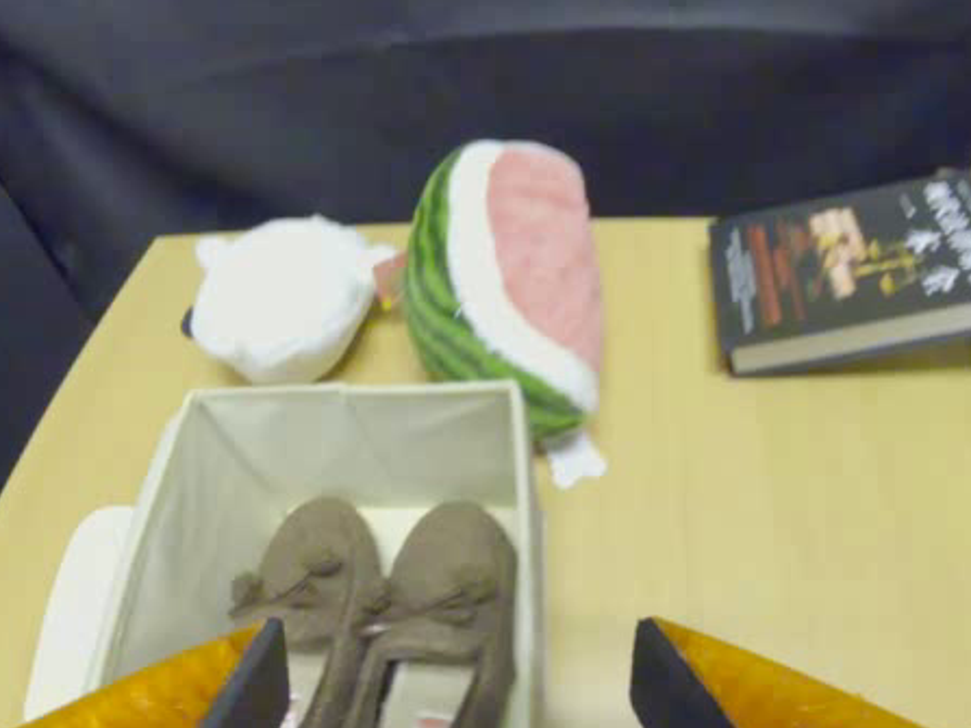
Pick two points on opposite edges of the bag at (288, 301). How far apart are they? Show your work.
Actual size ≈ 14.7 cm
Edges: (196, 292), (371, 309)
Apparent size = √((371 - 196)² + (309 - 292)²) = 176 px
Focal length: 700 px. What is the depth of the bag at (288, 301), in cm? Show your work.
Distance from the camera = focal length × actual size / apparent size = 700 × 14.7 / 176 = 58.5 cm
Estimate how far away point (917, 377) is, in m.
0.515
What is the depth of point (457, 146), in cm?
78.2
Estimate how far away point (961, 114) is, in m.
0.659
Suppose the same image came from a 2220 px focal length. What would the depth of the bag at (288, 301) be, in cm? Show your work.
Distance from the camera = focal length × actual size / apparent size = 2220 × 14.7 / 176 = 185.4 cm
